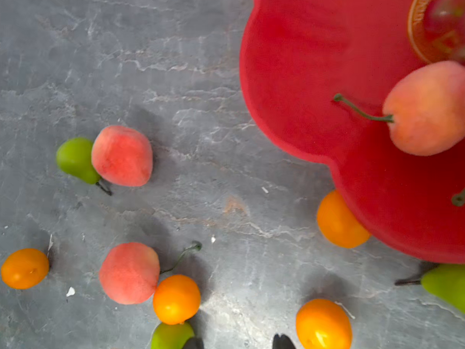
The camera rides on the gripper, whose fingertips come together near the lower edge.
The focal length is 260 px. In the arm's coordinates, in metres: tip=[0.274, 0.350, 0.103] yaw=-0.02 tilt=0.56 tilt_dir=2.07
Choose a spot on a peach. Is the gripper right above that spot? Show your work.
Peach: pixel (121, 148)
Going straight down, the gripper lands at: (272, 280)
Error right in the picture ≈ -0.098 m
Error up in the picture ≈ 0.087 m
Picture right, in the arm's axes = (cos(yaw), sin(yaw)) = (cos(-0.02), sin(-0.02)) = (1.000, -0.020)
Picture up, in the arm's axes = (-sin(yaw), cos(yaw)) = (0.020, 1.000)
Move = error right · picture right + error up · picture up = -0.098 · (1.000, -0.020) + 0.087 · (0.020, 1.000) = (-0.096, 0.089) m
Target = tip + move = (0.274, 0.350) + (-0.096, 0.089) = (0.178, 0.439) m
Distance to move = √((-0.096)² + 0.089²) = 0.131 m
Lined up (within 0.02 m)? 0.131 ≥ 0.02, so no
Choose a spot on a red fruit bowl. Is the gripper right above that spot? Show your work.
Red fruit bowl: pixel (324, 41)
Going straight down, the gripper lands at: (272, 280)
Error right in the picture ≈ 0.035 m
Error up in the picture ≈ 0.146 m
Picture right, in the arm's axes = (cos(yaw), sin(yaw)) = (cos(-0.02), sin(-0.02)) = (1.000, -0.020)
Picture up, in the arm's axes = (-sin(yaw), cos(yaw)) = (0.020, 1.000)
Move = error right · picture right + error up · picture up = 0.035 · (1.000, -0.020) + 0.146 · (0.020, 1.000) = (0.038, 0.145) m
Target = tip + move = (0.274, 0.350) + (0.038, 0.145) = (0.312, 0.495) m
Distance to move = √(0.038² + 0.145²) = 0.150 m
Lined up (within 0.02 m)? 0.150 ≥ 0.02, so no
